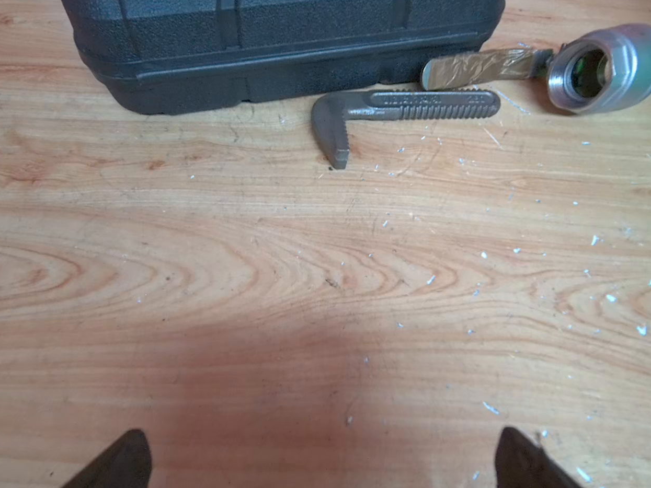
Question: Poking the black case at (209, 26) so it moves toward the image's vertical centre line: left or right side?
Answer: left

Question: Moving the metal socket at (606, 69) which way, left or right, would make it less off-centre in the picture?
Answer: left

Question: Scanning the camera image from right to left, does the metal socket show up earlier than the gripper?
Answer: yes

